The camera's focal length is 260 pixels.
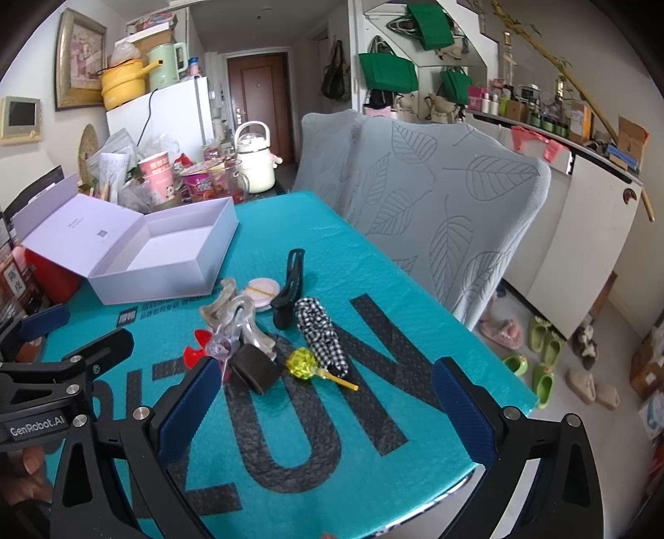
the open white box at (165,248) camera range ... 43.0cm
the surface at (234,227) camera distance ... 46.1cm
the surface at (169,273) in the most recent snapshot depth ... 29.5cm
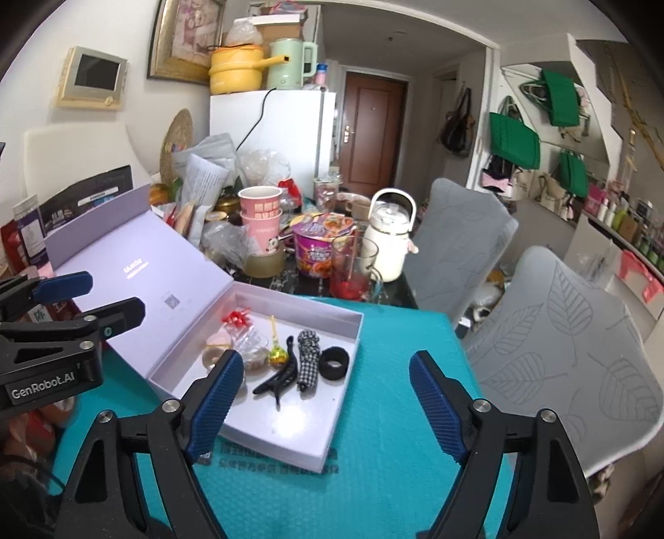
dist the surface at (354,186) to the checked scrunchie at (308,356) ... 381.2cm
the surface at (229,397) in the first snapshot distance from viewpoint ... 21.0cm
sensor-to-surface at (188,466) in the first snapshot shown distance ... 15.2cm
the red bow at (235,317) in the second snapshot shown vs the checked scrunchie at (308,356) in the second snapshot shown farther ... the red bow
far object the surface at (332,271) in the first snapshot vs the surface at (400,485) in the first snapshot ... the surface at (332,271) in the first snapshot
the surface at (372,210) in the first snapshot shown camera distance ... 55.3cm
